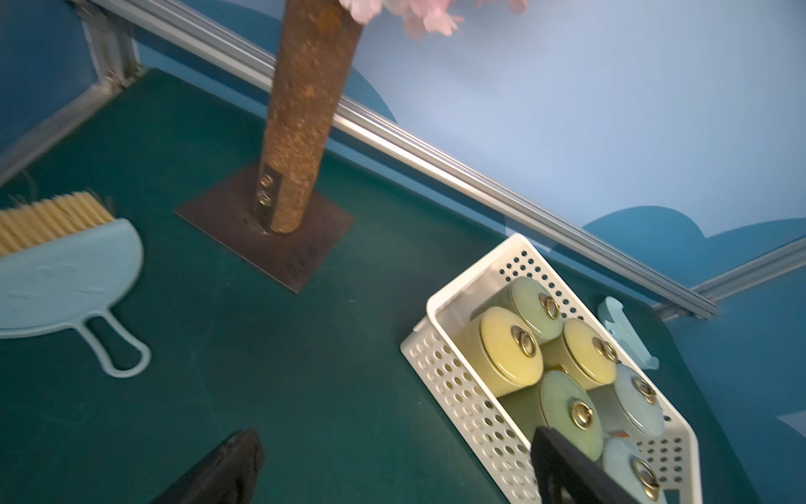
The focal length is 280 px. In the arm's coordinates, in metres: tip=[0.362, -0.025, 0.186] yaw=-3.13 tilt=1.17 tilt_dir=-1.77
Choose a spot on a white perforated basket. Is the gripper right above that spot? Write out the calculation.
White perforated basket: pixel (488, 429)
Going straight down, the gripper lands at: (297, 474)
Offset right in the image ≈ 0.159 m
Offset up in the image ≈ 0.034 m
Image right, in the arm's axes = (cos(yaw), sin(yaw)) = (cos(-3.13), sin(-3.13)) = (-1.000, -0.012)
Image up, in the arm's axes = (-sin(yaw), cos(yaw)) = (0.012, -1.000)
Move = offset right * image right + offset up * image up = 0.159 * (-1.000, -0.012) + 0.034 * (0.012, -1.000) = (-0.159, -0.036) m
New position = tip + move = (0.362, -0.025) + (-0.159, -0.036) = (0.203, -0.061) m
Length of the move = sqrt((-0.159)^2 + (-0.036)^2) = 0.163 m
Lined up (within 0.02 m)? 0.163 >= 0.02, so no
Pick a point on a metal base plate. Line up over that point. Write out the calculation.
Metal base plate: pixel (286, 256)
Going straight down, the gripper lands at: (297, 474)
Offset right in the image ≈ -0.050 m
Offset up in the image ≈ 0.182 m
Image right, in the arm's axes = (cos(yaw), sin(yaw)) = (cos(-3.13), sin(-3.13)) = (-1.000, -0.012)
Image up, in the arm's axes = (-sin(yaw), cos(yaw)) = (0.012, -1.000)
Move = offset right * image right + offset up * image up = -0.050 * (-1.000, -0.012) + 0.182 * (0.012, -1.000) = (0.052, -0.181) m
New position = tip + move = (0.362, -0.025) + (0.052, -0.181) = (0.414, -0.206) m
Length of the move = sqrt(0.052^2 + (-0.181)^2) = 0.188 m
Already lined up (within 0.02 m)? 0.188 >= 0.02, so no
